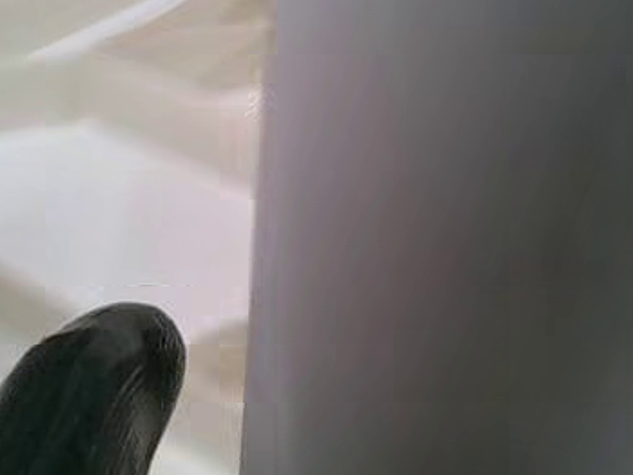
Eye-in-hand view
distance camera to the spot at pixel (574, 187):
4.6cm
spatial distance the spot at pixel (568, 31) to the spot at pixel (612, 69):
0.3cm
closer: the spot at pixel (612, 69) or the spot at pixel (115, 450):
the spot at pixel (612, 69)
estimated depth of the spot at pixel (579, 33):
4.2cm
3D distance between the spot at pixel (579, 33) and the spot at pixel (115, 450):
5.2cm
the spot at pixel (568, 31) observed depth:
4.2cm
